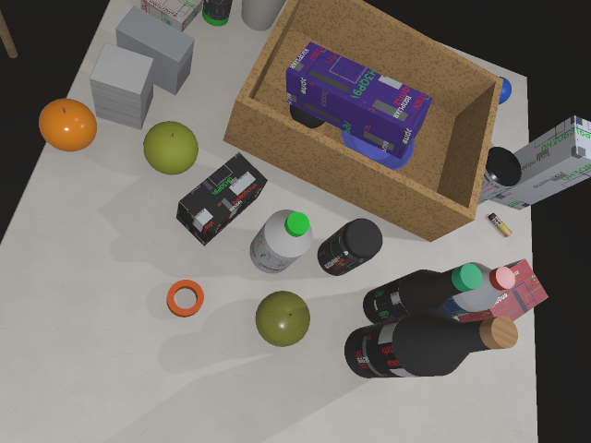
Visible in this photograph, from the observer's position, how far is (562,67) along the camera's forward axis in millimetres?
2383

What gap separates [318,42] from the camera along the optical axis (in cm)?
87.3

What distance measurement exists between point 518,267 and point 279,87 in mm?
507

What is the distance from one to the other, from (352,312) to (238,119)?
34.5 centimetres

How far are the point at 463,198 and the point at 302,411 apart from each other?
1.343ft

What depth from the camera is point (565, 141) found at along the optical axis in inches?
28.59

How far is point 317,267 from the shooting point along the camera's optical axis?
2.376ft

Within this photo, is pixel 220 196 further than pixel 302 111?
No

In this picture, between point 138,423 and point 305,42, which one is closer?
point 138,423

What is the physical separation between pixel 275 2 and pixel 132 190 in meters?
0.397

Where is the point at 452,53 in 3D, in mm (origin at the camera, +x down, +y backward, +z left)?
(-295, -802, -277)

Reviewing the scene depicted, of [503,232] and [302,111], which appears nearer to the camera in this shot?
[302,111]

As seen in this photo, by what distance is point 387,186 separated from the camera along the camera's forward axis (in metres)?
0.699

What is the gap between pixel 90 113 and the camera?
63.9 centimetres

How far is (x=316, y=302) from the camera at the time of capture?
27.74 inches

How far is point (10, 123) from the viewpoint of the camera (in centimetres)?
145.7

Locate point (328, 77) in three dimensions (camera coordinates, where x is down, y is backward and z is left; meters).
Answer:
(-0.211, -0.664, -0.048)
